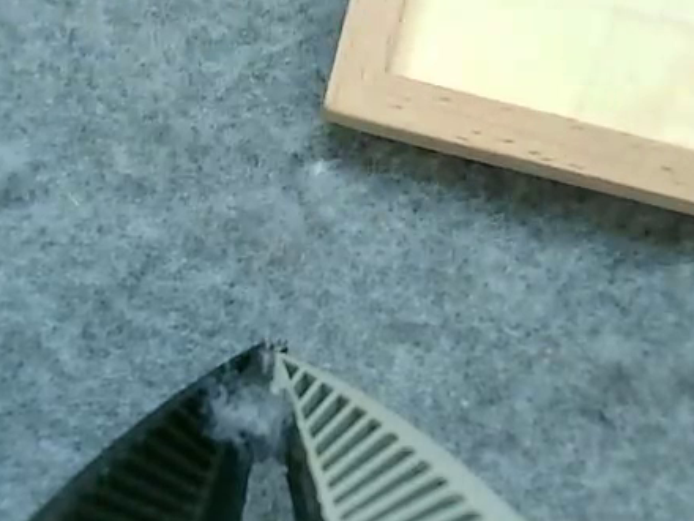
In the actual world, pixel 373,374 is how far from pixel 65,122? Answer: 8 cm
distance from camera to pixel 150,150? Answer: 13 cm
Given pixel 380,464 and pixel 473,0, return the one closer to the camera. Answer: Pixel 380,464
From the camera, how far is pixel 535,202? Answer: 13 cm
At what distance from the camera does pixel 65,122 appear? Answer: 13 cm
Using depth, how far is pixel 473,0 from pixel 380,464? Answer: 9 cm
